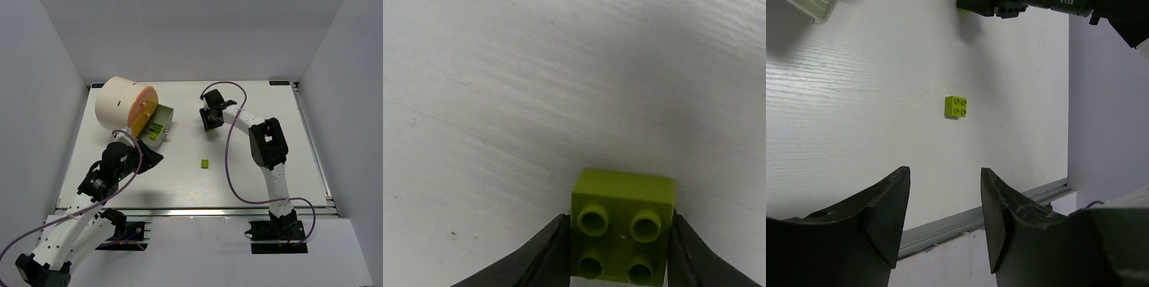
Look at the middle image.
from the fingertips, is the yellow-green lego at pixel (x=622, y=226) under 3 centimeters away yes
